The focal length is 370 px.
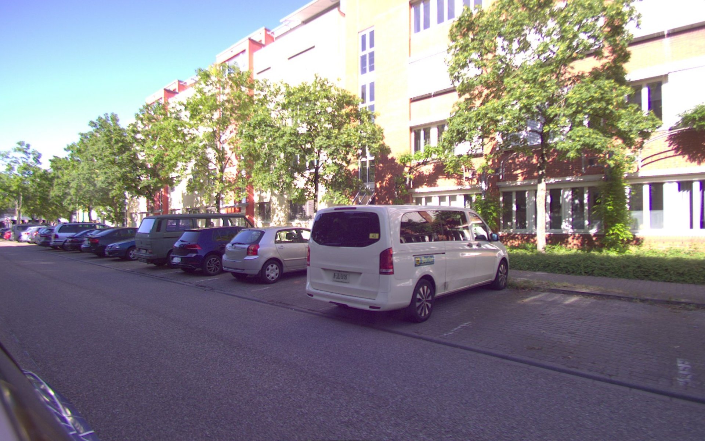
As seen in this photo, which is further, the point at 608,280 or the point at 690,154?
the point at 690,154

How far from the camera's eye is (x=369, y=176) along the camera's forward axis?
22.8m

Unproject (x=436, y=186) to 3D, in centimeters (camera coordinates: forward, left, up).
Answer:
(1881, -456, 164)

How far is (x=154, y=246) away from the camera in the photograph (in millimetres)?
12454

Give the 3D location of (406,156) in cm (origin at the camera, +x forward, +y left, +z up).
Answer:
(1802, -294, 300)

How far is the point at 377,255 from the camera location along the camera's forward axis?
5259 mm

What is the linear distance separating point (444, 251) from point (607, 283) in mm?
5100

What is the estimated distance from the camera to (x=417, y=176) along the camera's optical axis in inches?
767

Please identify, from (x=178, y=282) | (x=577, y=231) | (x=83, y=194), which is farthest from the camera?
(x=83, y=194)

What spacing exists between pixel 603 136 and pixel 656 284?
3629mm

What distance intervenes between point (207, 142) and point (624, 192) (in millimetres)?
20371

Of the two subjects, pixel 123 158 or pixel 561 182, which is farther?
pixel 123 158

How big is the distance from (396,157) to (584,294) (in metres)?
13.8

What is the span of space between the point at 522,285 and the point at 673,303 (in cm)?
256

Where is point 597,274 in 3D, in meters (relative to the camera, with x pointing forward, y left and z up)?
(9.74, -6.65, -1.43)

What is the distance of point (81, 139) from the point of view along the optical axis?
43590 millimetres

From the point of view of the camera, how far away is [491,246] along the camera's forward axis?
25.4 ft

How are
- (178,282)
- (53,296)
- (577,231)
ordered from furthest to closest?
(577,231)
(178,282)
(53,296)

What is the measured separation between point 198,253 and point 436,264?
7599 millimetres

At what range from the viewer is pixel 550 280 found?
907cm

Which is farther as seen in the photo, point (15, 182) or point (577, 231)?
point (15, 182)

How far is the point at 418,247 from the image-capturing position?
5.61 metres

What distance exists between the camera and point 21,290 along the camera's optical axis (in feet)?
28.7
